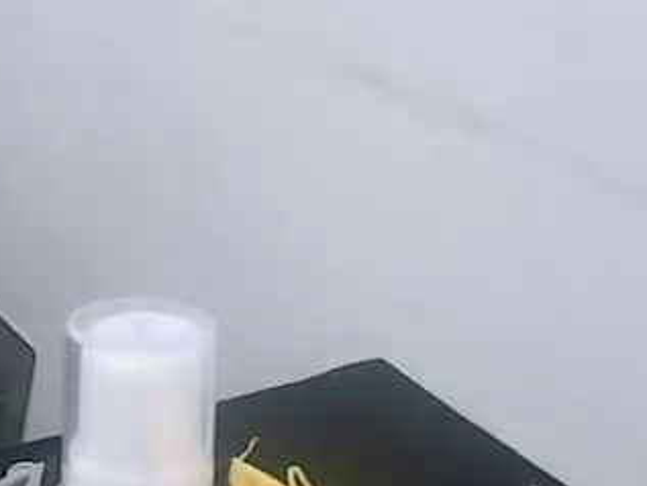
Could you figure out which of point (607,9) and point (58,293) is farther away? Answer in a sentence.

Measured from the camera, the farther of point (607,9) and point (58,293) is point (58,293).

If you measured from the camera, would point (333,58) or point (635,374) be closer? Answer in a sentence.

Of point (333,58) and point (635,374), the lower depth value goes to point (635,374).

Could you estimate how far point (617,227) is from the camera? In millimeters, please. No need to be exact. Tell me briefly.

The z-distance from the camera to point (617,227) is 682 mm.

